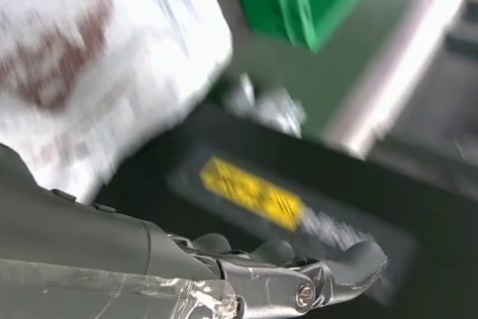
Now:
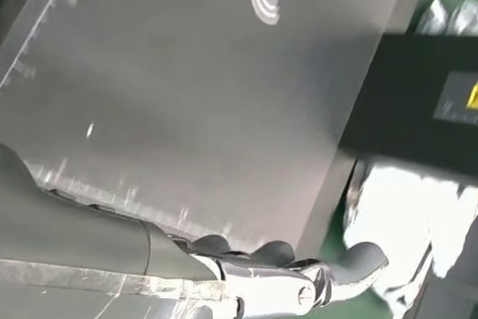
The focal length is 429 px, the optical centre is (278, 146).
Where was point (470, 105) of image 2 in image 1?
[207, 184]
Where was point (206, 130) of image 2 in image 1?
out of view
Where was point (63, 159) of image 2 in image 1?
out of view
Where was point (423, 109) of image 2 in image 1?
[162, 175]
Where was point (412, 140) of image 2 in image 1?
[138, 204]
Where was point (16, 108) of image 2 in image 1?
out of view
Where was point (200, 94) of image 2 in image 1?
out of view
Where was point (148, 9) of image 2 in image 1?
out of view
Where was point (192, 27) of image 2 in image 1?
out of view
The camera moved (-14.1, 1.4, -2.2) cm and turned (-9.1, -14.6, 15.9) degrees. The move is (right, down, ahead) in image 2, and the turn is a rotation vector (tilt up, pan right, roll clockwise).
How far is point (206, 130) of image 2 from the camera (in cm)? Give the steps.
In image 1: out of view, so can't triangulate
Depth by eye ≈ 32.2 cm
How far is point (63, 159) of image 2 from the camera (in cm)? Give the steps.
In image 1: out of view, so can't triangulate
Depth by eye ≈ 25.1 cm
